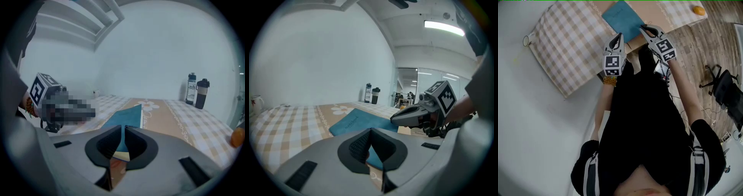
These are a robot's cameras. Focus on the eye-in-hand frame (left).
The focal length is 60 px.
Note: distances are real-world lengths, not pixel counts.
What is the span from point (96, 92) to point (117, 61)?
0.467m

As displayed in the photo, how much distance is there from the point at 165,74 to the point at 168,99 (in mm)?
242

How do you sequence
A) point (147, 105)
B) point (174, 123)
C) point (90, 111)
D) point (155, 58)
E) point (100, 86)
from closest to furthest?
1. point (90, 111)
2. point (174, 123)
3. point (147, 105)
4. point (155, 58)
5. point (100, 86)

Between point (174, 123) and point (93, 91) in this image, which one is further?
point (93, 91)

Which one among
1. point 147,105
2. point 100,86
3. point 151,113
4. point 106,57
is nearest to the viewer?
point 151,113

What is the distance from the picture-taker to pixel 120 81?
0.647m

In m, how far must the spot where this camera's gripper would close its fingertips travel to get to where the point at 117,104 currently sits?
0.346

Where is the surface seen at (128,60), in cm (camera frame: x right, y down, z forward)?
(6.5, -38.7, 55.5)

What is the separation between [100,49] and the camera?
659 millimetres

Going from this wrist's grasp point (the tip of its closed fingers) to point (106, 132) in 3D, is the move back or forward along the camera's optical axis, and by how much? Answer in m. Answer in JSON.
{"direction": "back", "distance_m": 0.034}

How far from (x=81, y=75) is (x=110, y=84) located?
15.45 inches

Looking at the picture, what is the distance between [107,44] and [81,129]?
3.051ft

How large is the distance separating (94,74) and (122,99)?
1.966 ft

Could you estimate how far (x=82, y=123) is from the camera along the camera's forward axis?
22.0cm

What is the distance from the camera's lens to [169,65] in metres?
0.414

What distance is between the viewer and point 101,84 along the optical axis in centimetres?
77.1

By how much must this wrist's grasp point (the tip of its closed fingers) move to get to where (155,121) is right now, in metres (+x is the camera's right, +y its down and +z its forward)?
(0.147, 0.055, 0.112)

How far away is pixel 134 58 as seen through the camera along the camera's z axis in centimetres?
52.7

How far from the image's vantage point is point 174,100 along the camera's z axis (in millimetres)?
429

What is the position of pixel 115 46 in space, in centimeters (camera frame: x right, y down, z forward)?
(-8.9, -61.1, 57.1)

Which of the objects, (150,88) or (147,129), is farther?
(150,88)

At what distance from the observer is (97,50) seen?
685 millimetres

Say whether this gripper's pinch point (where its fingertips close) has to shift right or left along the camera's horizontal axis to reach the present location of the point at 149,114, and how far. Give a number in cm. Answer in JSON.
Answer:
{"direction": "right", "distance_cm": 14.6}

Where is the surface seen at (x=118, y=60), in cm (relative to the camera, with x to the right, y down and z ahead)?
(-4.4, -42.1, 59.7)

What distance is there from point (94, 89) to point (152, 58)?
82.5 centimetres

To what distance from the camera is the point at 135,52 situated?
507mm

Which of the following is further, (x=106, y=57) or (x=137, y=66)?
(x=106, y=57)
